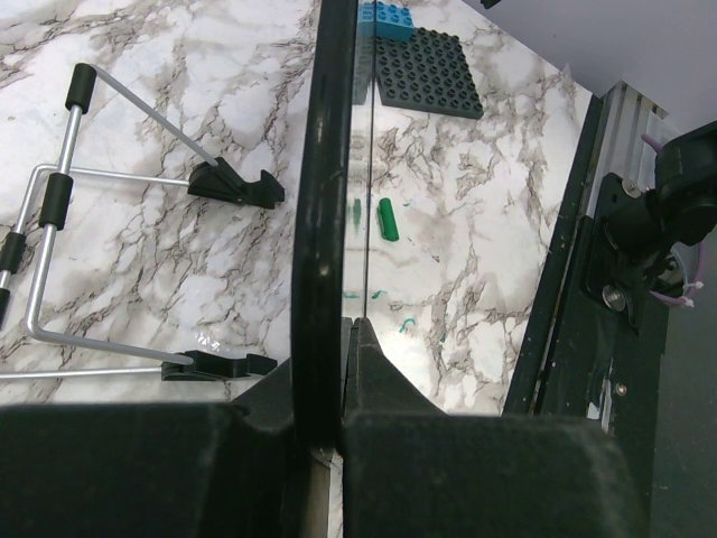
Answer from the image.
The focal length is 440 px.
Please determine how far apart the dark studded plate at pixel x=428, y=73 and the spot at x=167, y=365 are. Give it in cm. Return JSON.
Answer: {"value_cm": 42.2}
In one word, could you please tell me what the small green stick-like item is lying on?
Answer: Table
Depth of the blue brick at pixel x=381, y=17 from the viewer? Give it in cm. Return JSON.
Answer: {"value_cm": 48.4}
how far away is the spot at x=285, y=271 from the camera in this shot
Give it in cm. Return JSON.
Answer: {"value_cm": 35.5}
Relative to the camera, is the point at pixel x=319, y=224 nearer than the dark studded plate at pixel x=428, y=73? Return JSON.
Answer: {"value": true}
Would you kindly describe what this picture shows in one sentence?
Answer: A black gripper part is seen over a marble-patterned table holding a metal folding stand, a small green stick-like item, a blue brick and a dark studded plate.
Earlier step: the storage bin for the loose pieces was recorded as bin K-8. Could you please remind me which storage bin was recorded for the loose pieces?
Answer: Bin K-8
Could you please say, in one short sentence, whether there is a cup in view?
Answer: No, there is no cup in view.
